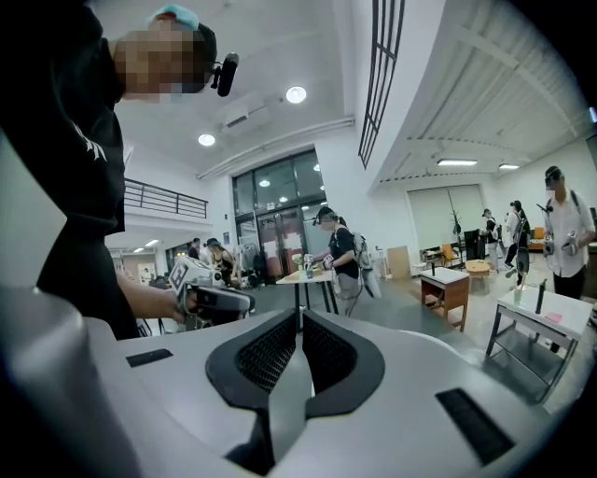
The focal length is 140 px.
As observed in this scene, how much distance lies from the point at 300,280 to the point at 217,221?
4.842 metres

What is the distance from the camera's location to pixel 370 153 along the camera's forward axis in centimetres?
277.2

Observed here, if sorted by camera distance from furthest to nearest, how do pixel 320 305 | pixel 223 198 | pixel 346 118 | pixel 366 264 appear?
pixel 223 198 > pixel 346 118 > pixel 320 305 > pixel 366 264

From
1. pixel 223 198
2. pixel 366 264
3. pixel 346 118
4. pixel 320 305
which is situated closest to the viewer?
pixel 366 264

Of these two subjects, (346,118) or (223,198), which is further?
(223,198)

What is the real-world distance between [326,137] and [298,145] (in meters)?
0.969

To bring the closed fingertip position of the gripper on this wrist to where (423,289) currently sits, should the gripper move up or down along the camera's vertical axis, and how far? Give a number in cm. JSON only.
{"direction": "down", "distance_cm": 63.6}

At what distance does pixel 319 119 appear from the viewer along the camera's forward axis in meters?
3.810

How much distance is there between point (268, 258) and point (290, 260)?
0.808 m

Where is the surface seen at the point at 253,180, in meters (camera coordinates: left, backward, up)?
(1.768, -4.994, 2.320)

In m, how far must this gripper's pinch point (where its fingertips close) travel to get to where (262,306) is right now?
3.093

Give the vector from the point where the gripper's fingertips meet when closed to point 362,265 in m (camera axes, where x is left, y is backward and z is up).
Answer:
(-0.685, -1.328, -0.209)

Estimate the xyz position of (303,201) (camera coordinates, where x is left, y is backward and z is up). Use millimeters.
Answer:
(-132, -4441, 1297)

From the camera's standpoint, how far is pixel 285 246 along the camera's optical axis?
4.602 meters

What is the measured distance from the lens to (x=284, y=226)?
15.182 feet

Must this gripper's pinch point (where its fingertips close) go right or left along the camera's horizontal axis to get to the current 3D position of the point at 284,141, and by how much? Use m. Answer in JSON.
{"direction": "left", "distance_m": 0.511}

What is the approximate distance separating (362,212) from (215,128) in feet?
17.863

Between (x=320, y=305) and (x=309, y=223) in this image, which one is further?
(x=309, y=223)

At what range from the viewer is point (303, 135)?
13.147 ft

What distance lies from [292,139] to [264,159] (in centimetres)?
118.2

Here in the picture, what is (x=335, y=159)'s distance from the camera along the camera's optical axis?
156.08 inches

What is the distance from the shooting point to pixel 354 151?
3801 millimetres

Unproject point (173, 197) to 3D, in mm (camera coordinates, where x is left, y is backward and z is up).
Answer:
(4266, -3736, 1493)

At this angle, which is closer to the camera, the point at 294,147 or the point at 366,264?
the point at 366,264

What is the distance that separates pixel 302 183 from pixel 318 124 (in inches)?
79.23

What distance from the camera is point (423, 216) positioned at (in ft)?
10.691

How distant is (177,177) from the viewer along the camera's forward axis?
12.827 feet
